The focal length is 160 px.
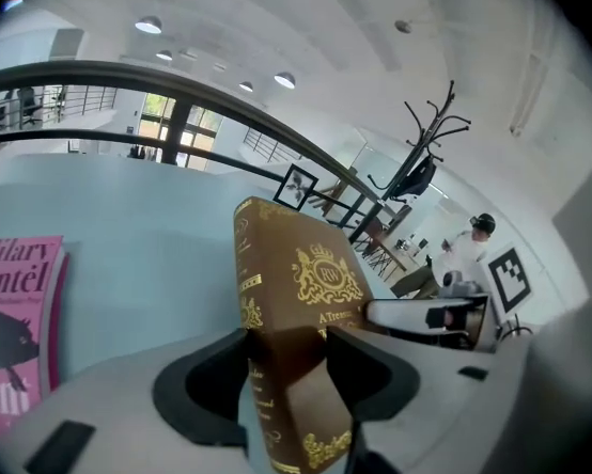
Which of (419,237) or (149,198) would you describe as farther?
(419,237)

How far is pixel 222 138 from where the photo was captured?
5.31m

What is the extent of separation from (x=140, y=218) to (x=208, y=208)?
152 millimetres

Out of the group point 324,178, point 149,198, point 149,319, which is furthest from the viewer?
point 324,178

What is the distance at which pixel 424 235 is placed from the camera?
3.94 meters

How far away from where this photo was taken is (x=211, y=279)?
209 mm

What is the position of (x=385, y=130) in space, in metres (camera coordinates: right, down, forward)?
(1.751, -2.083, 2.652)

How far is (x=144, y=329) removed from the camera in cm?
11.1

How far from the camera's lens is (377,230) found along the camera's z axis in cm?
135.5

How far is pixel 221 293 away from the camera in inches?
7.95

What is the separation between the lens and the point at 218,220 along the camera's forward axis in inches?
12.84

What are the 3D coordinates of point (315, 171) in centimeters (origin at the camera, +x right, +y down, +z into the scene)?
(35.6, -116.7, 275.6)

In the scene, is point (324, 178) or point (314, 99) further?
point (314, 99)

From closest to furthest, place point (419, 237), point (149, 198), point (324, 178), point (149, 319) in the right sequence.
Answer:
point (149, 319)
point (149, 198)
point (324, 178)
point (419, 237)

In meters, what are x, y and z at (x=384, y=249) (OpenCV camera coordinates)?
(0.701, 0.091, 1.198)

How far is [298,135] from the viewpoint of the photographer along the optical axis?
0.69m

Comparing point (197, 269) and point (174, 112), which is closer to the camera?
point (197, 269)

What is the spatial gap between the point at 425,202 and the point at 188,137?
7938 millimetres

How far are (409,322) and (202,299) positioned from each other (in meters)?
0.23

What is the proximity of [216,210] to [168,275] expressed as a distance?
0.696 ft

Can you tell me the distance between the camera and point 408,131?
92.13 inches

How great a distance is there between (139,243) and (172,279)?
8.3 cm

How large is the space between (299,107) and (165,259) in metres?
5.45
